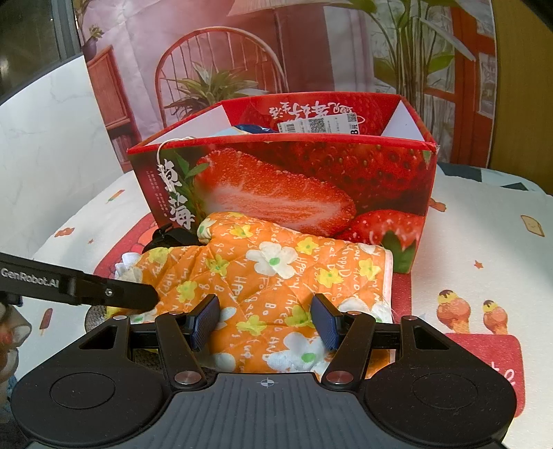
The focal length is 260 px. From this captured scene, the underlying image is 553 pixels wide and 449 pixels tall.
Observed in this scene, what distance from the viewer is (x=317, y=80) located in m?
0.501

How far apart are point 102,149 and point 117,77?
0.445 m

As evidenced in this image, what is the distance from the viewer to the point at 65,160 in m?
0.885

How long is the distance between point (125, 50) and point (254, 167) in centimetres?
78.2

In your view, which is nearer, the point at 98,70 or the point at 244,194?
the point at 244,194

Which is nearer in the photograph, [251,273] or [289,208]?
[251,273]

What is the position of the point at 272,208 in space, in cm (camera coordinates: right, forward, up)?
(0.6, 23.2, 2.9)

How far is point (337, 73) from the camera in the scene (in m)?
0.471

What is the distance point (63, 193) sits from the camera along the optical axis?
3.097ft

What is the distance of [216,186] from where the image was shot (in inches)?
9.38

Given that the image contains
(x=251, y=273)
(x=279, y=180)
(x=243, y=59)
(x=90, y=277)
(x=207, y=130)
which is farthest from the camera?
(x=243, y=59)

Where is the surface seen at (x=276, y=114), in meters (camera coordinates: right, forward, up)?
(0.019, 0.387, 0.209)

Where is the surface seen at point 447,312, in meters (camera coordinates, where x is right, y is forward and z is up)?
(0.160, 0.179, -0.063)

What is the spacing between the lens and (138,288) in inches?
5.97

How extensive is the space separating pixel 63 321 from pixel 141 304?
0.682 feet

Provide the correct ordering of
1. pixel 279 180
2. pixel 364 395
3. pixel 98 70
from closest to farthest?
pixel 364 395
pixel 279 180
pixel 98 70

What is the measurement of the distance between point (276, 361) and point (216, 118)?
15.51 inches

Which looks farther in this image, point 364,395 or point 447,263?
point 447,263

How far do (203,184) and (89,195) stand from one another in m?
1.136

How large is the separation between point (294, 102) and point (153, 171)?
24.5 cm

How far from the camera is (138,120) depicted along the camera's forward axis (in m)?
0.741

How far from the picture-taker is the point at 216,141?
206 millimetres

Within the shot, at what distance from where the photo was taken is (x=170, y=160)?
239 mm
